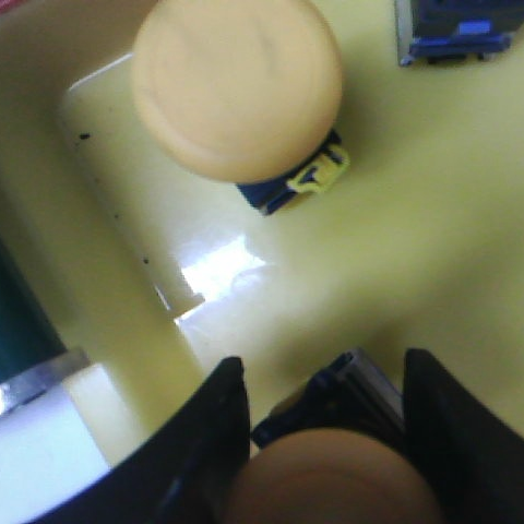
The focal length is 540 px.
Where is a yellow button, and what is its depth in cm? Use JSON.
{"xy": [238, 79], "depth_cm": 9.5}
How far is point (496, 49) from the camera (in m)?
0.159
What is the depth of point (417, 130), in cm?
17.3
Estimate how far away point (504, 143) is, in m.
0.173
